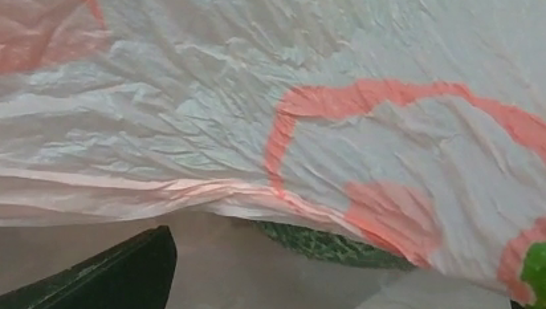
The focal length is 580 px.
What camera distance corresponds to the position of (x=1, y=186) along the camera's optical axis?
0.550 feet

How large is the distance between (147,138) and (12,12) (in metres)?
0.057

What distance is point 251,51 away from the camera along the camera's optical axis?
0.641 feet

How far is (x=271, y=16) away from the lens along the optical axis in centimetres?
19.9

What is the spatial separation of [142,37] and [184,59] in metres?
0.015

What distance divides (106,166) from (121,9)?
5.3cm

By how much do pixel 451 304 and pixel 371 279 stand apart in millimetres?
35

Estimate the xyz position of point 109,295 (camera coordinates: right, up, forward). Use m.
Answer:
(-0.032, -0.028, 0.119)

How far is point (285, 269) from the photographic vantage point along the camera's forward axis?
232 mm

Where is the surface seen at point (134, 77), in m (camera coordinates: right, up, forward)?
(-0.043, 0.024, 0.191)

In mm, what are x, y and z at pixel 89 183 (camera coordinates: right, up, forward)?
(-51, -8, 171)

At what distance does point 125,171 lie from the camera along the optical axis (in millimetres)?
174

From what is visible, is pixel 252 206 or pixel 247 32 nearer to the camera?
pixel 252 206

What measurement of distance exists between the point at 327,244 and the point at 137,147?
0.294 feet

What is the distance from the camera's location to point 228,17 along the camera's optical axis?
0.197m

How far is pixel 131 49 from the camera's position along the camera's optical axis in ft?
0.627

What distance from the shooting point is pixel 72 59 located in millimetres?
189

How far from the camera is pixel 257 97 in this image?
189mm

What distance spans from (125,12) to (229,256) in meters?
0.099
